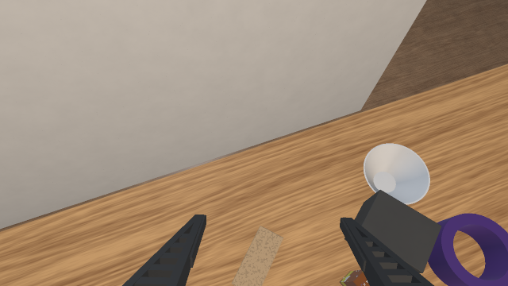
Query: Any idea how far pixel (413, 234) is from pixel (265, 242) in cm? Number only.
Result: 20.6
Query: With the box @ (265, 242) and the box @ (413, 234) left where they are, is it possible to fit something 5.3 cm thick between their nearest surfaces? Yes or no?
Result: Yes
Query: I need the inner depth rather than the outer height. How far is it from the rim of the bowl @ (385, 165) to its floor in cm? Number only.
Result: 4.7
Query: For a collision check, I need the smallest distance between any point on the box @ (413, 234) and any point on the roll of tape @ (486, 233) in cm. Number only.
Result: 1.5
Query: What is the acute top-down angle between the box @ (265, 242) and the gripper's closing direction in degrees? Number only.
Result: 64
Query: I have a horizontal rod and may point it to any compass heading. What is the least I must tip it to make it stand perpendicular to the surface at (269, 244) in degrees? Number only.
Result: 90
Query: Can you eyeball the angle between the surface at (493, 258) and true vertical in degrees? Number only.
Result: 0
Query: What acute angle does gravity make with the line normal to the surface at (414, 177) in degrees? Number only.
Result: 57
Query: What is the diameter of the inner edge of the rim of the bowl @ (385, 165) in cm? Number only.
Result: 10.0
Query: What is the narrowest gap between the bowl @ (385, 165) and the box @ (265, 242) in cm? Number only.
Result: 15.9
